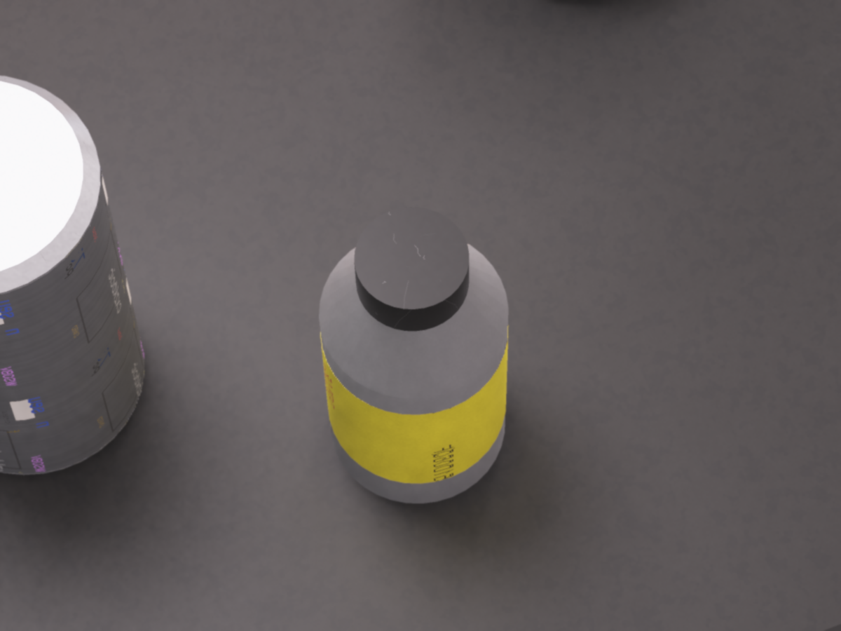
| camera-to-point at (395,470) distance | 80.2 cm |
| estimated depth of the bottle at pixel (415,358) | 75.0 cm |
| spatial distance the point at (395,470) to the bottle at pixel (415,358) | 6.2 cm |
